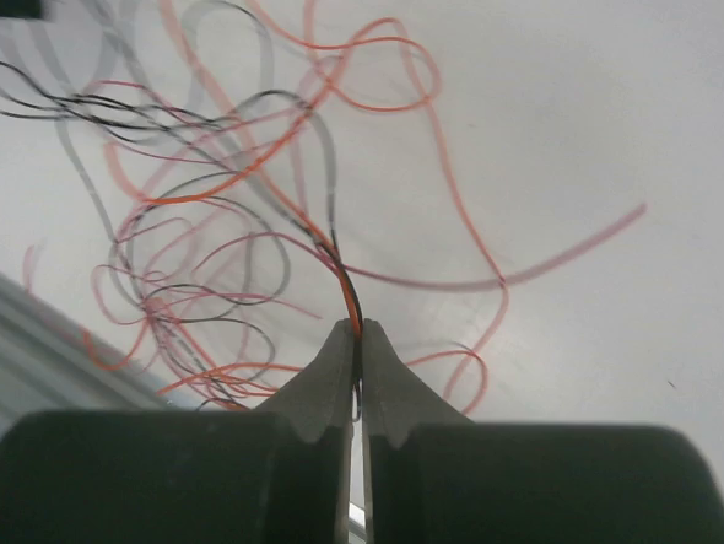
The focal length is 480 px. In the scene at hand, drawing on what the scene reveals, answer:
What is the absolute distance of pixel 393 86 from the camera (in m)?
0.332

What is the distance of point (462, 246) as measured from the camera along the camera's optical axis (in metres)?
0.328

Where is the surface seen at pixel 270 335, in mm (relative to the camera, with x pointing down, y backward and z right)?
(45, -334, -65)

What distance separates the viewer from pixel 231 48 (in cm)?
33.8

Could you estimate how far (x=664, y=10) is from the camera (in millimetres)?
323

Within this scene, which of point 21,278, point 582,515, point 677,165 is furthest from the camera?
point 21,278

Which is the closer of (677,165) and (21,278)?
(677,165)

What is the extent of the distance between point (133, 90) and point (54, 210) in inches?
4.13

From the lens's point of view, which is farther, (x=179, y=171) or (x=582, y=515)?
(x=179, y=171)

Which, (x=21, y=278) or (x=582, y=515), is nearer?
(x=582, y=515)

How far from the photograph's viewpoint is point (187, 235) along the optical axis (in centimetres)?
33.8

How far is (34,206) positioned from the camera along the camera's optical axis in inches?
13.51

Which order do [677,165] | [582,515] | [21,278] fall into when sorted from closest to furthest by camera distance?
[582,515] < [677,165] < [21,278]

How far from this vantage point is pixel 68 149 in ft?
1.124

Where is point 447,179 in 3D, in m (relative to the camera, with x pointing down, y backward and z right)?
(-0.064, -0.329, 0.058)

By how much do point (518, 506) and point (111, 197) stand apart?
14.65 inches

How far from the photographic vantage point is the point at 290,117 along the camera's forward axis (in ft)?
1.099

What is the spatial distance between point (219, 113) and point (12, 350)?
231 millimetres

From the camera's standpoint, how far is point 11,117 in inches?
13.58

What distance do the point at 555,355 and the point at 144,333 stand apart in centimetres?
29.0

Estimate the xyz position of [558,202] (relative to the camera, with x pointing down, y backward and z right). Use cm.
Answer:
(-4.8, -32.5, 13.4)

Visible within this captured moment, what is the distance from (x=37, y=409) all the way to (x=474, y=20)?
0.418 m

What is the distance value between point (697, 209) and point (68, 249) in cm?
44.3
